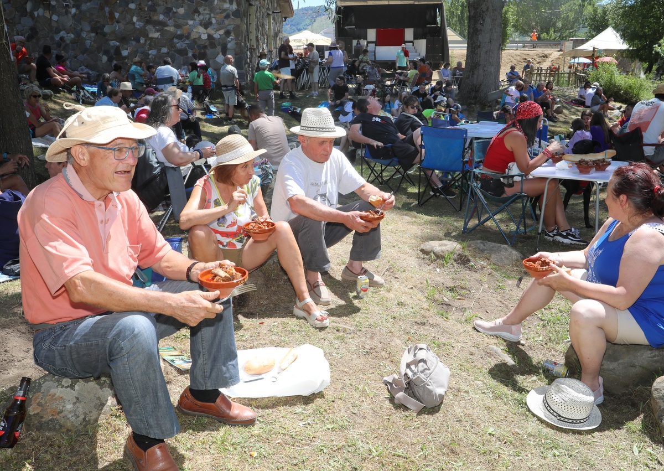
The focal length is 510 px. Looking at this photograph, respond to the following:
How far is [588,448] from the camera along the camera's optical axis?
95.1 inches

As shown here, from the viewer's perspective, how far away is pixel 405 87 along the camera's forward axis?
17.0 metres

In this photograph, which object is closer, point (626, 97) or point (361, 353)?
point (361, 353)

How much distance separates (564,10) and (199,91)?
258ft

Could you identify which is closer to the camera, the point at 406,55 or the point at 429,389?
the point at 429,389

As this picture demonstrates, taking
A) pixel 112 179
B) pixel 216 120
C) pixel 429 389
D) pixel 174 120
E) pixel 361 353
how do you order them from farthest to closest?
1. pixel 216 120
2. pixel 174 120
3. pixel 361 353
4. pixel 429 389
5. pixel 112 179

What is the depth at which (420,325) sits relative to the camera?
3566 millimetres

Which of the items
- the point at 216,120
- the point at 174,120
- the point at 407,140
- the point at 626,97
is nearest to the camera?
the point at 174,120

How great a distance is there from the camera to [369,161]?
356 inches

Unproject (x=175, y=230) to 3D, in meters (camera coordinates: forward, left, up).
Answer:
(5.48, 1.69, 0.05)

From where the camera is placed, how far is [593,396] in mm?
2570

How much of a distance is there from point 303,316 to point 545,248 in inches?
118

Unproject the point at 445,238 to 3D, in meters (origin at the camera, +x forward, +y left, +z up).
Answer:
(5.45, -1.21, -0.04)

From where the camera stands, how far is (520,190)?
5.17 m

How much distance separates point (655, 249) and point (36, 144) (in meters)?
8.05

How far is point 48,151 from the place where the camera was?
81.7 inches

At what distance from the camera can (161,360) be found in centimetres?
290

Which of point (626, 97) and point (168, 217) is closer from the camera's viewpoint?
point (168, 217)

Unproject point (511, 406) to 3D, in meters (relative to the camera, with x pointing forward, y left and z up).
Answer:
(2.73, -0.96, -0.92)

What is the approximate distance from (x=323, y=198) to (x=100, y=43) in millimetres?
12588

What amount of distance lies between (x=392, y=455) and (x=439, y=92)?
11983 millimetres

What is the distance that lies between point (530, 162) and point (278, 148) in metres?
2.94

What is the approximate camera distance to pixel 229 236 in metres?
3.44
